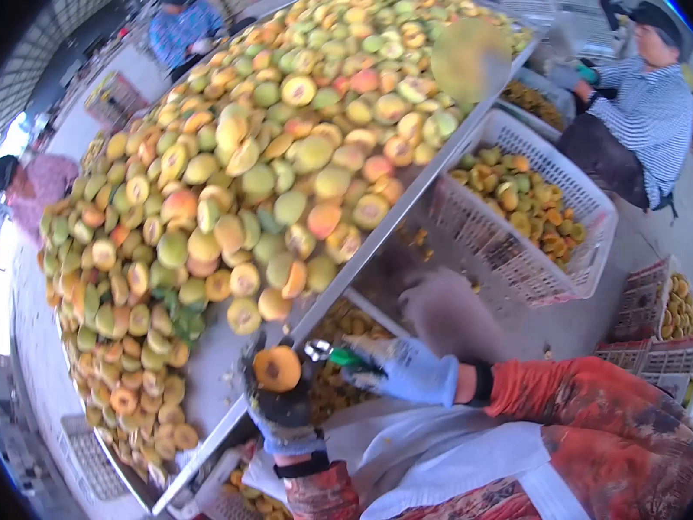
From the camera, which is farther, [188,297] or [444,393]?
[188,297]

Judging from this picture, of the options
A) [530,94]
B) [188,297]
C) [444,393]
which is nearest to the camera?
[444,393]

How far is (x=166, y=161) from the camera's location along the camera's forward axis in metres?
0.409

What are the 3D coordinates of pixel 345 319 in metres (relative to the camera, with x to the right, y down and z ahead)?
(-0.004, 0.143, 0.633)

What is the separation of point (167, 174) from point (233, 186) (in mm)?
149

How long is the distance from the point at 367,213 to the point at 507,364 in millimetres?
326

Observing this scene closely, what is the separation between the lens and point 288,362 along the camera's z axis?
0.305 m

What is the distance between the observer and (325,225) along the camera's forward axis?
1.430 feet

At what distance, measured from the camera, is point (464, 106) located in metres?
0.487

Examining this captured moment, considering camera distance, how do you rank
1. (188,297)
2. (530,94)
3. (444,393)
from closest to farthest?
(444,393), (188,297), (530,94)

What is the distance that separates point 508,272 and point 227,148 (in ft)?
2.703

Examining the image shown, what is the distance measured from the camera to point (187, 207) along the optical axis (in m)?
0.410

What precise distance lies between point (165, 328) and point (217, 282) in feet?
0.508

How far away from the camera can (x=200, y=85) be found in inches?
20.79

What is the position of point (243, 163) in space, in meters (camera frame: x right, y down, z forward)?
(-0.175, -0.163, 0.404)

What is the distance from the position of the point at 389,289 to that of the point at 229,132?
60.1 cm

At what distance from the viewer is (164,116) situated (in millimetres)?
454

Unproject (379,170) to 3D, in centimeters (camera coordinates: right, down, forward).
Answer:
(6.0, -16.5, 47.0)

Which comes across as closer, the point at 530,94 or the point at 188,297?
the point at 188,297

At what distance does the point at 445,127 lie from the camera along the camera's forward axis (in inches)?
17.62

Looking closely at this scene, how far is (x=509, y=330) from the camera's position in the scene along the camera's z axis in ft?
2.641

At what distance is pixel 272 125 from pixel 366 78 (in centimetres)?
23.6
